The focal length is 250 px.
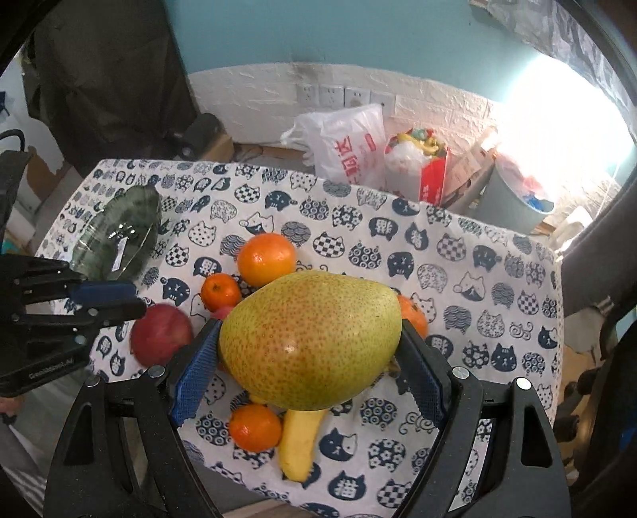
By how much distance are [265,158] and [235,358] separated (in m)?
1.039

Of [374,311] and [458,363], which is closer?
[374,311]

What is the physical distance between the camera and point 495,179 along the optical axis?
0.523 m

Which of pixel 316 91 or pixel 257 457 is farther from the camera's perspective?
pixel 316 91

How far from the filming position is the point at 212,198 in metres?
0.349

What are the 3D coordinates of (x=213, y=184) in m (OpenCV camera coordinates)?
(-0.158, -0.123, 0.375)

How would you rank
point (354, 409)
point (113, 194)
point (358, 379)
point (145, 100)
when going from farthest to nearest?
point (145, 100) → point (113, 194) → point (354, 409) → point (358, 379)

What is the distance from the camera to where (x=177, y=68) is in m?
0.678

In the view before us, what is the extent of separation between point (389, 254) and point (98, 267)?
507 mm

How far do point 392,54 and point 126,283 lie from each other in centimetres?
80.1

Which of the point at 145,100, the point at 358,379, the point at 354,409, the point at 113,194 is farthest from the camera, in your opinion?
the point at 145,100

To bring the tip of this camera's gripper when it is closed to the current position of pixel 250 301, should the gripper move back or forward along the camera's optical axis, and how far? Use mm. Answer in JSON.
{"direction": "back", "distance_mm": 31}

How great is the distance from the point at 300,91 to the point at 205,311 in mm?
789

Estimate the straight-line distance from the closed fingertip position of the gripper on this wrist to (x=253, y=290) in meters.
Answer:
0.180

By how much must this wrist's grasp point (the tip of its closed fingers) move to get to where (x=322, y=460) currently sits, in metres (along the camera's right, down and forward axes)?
(0.013, 0.164, 0.053)

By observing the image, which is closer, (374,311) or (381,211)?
(374,311)

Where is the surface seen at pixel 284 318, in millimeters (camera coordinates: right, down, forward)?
(-8, 21, 84)

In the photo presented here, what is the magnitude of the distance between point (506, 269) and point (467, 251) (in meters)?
0.071

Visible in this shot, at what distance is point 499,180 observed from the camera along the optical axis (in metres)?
0.504

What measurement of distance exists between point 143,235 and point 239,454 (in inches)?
14.87

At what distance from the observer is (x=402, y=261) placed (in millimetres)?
292

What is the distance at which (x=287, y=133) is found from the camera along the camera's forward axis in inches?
27.96

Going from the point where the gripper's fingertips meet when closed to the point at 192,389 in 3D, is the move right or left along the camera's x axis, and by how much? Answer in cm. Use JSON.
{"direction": "left", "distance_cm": 4.2}

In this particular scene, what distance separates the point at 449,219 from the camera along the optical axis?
0.298 meters

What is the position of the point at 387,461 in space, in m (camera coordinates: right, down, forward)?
(0.081, 0.208, 0.177)

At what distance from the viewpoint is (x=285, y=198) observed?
1.142 ft

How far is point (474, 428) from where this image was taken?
1.69 inches
